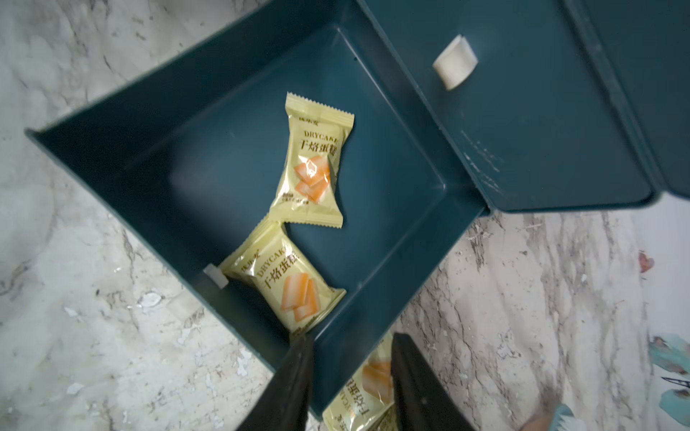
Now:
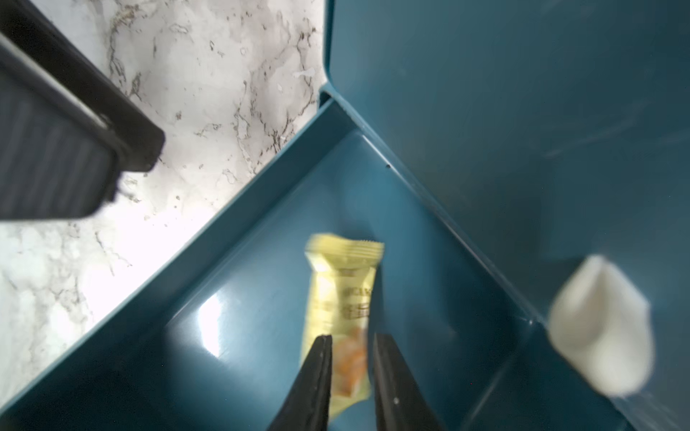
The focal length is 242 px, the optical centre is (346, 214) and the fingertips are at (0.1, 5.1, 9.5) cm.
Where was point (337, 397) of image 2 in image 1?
[304, 198]
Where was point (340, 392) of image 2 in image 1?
[307, 196]
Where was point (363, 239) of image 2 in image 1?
[335, 108]
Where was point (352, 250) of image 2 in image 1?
[326, 113]
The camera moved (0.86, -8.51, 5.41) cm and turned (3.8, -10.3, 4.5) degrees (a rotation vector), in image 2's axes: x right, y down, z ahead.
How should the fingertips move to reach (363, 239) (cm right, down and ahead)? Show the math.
In image 1: (335, 108)
Lens distortion: small, but non-square pixels can throw off triangulation
Estimated depth: about 16.0 cm
Right of the camera: about 1.2 cm
Down from the camera: about 1.5 cm
From the fingertips = (right, down, depth) - fingertips = (1.2, 1.5, 16.0) - (0.1, 5.1, 9.5) = (1.1, -3.6, 6.5) cm
Is that point where the fingertips would close? no
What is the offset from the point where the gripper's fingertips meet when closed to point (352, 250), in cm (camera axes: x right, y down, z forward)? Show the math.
In image 1: (326, 113)
Lens distortion: small, but non-square pixels can throw off triangulation
Estimated depth: about 13.7 cm
Right of the camera: about 0.4 cm
Down from the camera: about 1.9 cm
From the fingertips = (right, down, depth) - fingertips = (0.4, 1.9, 13.7) - (0.1, 5.1, 9.5) = (0.3, -3.2, 4.2) cm
Is that point where the fingertips would close? no
